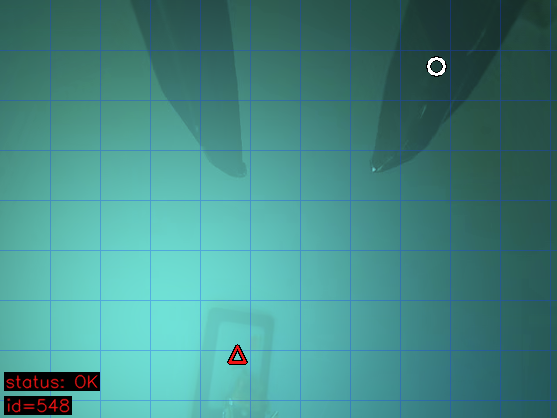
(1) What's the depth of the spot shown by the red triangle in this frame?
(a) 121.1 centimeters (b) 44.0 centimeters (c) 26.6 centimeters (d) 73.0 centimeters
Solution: (b)
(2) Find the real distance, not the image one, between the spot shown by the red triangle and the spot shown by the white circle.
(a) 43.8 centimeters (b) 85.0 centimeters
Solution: (a)
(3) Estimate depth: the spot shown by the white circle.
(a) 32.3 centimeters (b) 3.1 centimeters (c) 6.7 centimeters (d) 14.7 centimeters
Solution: (c)
